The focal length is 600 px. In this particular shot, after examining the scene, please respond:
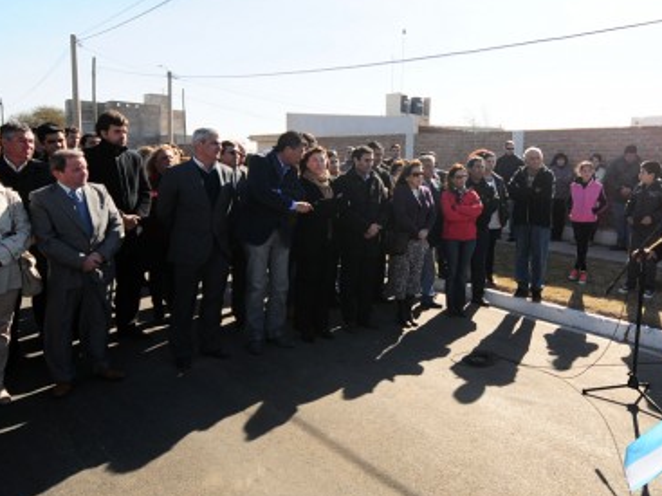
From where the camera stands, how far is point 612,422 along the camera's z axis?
4.18 m

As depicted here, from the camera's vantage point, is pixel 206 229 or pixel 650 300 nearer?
pixel 206 229

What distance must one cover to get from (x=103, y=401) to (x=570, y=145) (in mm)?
11420

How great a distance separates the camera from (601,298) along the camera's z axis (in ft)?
25.1

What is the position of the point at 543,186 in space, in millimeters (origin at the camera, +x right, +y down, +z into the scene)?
(2862, -825, 7717)

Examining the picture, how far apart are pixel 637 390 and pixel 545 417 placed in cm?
107

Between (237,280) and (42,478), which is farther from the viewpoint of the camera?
(237,280)

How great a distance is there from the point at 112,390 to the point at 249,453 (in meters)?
1.67

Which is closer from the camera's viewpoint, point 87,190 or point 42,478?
point 42,478

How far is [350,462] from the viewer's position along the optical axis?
12.3ft

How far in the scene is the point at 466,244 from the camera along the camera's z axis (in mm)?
7400

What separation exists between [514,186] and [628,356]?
302 centimetres

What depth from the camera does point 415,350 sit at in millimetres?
5987

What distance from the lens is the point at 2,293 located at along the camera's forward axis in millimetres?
4676

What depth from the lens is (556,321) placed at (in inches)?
277

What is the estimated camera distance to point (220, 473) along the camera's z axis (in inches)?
146

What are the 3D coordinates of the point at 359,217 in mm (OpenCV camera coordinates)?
(331, -337, 6547)

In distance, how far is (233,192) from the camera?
5.84 metres

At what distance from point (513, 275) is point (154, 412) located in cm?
645

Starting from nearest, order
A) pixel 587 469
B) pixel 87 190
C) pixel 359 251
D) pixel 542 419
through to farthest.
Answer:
1. pixel 587 469
2. pixel 542 419
3. pixel 87 190
4. pixel 359 251

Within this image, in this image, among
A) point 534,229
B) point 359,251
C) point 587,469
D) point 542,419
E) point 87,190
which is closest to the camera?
point 587,469

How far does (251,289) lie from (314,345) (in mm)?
899

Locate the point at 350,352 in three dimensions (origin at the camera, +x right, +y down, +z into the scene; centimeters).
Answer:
(21, 103, 594)
